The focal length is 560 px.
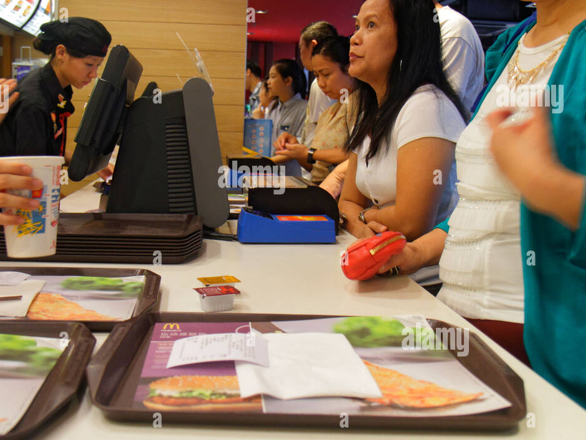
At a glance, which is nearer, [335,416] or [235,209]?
[335,416]

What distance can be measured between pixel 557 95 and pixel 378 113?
87 cm

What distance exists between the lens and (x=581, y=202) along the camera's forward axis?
2.90ft

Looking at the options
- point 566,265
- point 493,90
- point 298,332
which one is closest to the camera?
point 298,332

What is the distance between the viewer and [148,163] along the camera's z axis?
1592 millimetres

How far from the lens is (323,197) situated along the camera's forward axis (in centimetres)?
172

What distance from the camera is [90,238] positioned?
1.29m

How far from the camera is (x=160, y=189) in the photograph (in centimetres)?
160

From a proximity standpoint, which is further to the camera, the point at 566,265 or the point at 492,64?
the point at 492,64

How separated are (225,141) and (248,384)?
3.69 metres

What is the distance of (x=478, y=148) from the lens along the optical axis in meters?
1.26

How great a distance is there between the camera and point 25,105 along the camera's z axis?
2384 mm

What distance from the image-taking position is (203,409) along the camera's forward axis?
2.04 feet

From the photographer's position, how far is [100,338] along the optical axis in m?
0.84

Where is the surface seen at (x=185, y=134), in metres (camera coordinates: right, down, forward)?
(-0.31, -0.25, 1.60)

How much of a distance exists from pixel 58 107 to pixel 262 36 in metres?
13.0

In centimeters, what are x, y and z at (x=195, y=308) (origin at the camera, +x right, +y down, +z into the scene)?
(-18, 16, 102)

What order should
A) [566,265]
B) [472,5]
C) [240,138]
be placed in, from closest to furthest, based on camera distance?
[566,265] < [240,138] < [472,5]

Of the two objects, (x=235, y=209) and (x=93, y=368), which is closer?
(x=93, y=368)

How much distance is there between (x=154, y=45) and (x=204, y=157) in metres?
2.68

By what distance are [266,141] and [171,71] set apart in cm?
108

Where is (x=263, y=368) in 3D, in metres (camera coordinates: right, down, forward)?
(-0.04, 0.19, 0.71)

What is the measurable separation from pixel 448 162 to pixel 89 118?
106 centimetres
